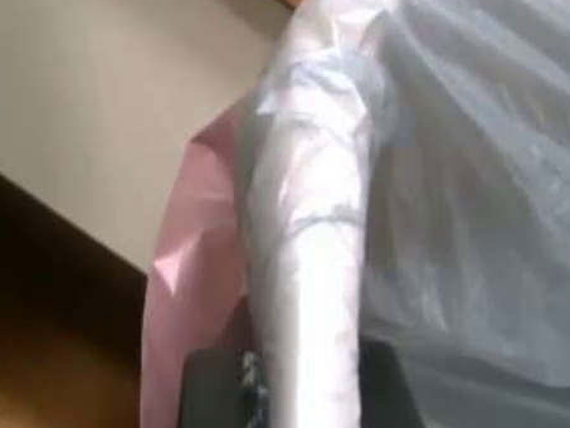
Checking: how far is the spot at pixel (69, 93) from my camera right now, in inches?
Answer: approx. 13.4 in
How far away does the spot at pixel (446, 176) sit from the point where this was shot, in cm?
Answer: approx. 16.6 cm
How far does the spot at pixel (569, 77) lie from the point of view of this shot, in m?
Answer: approx. 0.159 m
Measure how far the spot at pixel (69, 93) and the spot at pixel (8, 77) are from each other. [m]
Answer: approx. 0.035 m
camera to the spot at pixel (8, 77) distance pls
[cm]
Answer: approx. 33.7 cm
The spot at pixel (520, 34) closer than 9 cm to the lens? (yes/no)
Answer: no
